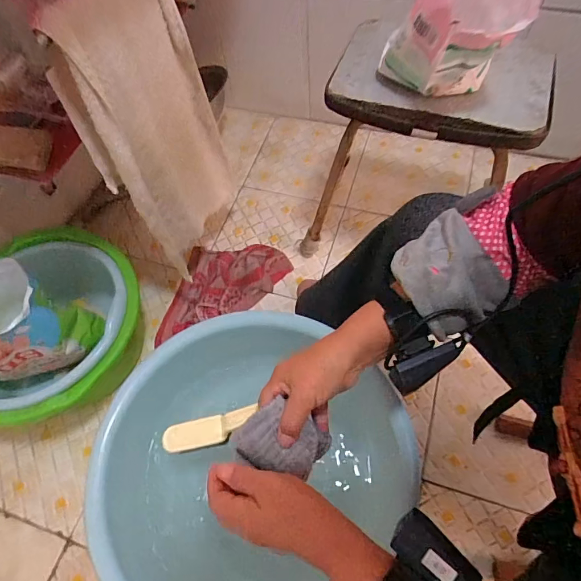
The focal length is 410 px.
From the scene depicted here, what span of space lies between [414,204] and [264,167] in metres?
0.776

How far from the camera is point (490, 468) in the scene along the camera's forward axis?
2.511 feet

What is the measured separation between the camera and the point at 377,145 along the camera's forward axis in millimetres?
1166

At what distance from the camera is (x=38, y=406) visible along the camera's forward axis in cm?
71.2

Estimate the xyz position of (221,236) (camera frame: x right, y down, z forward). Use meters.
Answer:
(-0.178, -0.141, 1.075)

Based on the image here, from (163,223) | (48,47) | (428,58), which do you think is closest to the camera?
(48,47)

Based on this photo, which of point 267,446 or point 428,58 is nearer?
point 267,446

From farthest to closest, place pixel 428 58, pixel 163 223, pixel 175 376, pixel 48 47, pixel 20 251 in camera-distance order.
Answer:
1. pixel 20 251
2. pixel 163 223
3. pixel 175 376
4. pixel 428 58
5. pixel 48 47

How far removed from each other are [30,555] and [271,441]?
65.2 cm

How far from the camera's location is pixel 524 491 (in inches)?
29.01

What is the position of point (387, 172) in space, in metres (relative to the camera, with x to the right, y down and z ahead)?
(0.265, -0.323, 1.136)

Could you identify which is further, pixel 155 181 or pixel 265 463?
pixel 155 181

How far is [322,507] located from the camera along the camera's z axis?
0.347m

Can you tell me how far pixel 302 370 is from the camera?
16.40 inches

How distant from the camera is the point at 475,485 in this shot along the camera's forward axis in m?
0.755

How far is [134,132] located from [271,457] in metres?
0.471

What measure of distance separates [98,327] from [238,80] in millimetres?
829

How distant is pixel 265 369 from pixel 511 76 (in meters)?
0.626

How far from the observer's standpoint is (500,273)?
1.278 ft

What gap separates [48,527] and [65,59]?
78.8cm

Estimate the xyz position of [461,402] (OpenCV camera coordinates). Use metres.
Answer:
(0.340, 0.224, 0.823)

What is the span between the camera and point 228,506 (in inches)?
14.62

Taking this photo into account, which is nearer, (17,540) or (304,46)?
(17,540)
